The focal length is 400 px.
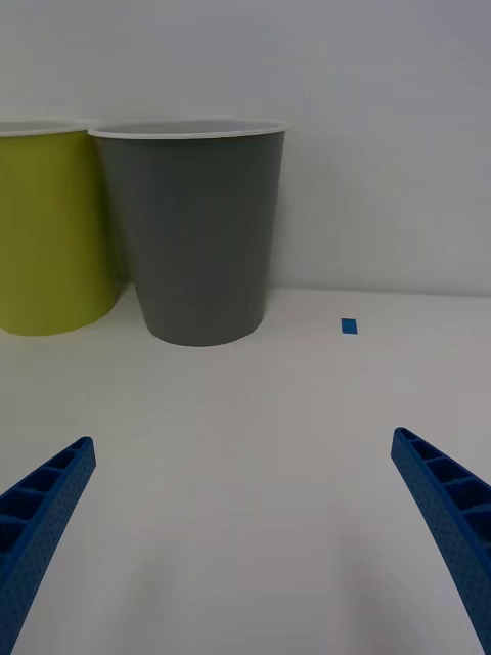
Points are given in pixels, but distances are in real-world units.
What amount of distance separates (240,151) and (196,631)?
0.360 meters

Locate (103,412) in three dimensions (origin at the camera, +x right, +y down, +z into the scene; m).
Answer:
(-0.131, 0.078, 0.381)

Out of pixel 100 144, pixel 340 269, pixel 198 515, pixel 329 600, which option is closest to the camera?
pixel 329 600

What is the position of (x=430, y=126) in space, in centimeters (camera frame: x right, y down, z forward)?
(23.2, -25.1, 48.8)

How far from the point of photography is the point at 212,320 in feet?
1.517

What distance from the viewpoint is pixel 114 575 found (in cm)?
25.2

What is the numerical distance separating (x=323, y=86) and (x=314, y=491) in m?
0.454

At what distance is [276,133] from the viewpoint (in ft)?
1.255

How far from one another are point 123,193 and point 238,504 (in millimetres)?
302

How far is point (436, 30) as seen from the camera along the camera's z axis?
0.438 m

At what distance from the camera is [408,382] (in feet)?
1.370

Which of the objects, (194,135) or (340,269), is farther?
(340,269)

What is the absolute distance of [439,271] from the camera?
1.913 ft

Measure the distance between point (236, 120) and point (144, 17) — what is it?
0.152 meters

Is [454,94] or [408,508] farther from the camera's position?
[454,94]

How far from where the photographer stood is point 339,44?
45.6cm

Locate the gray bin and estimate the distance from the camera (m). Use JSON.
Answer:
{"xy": [193, 235], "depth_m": 0.398}

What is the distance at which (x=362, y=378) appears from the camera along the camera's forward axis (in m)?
0.425
